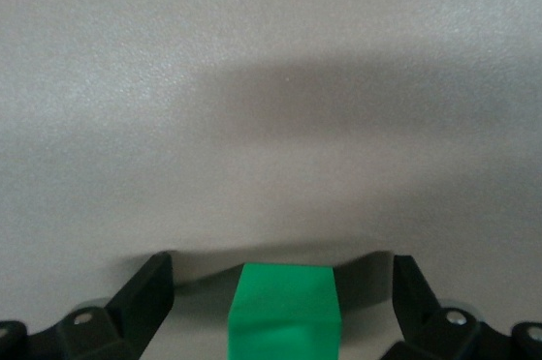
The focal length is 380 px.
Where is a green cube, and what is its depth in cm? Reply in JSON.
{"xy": [284, 315], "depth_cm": 11.8}
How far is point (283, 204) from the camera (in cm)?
14.8
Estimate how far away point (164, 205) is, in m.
0.15
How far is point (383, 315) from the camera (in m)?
0.15
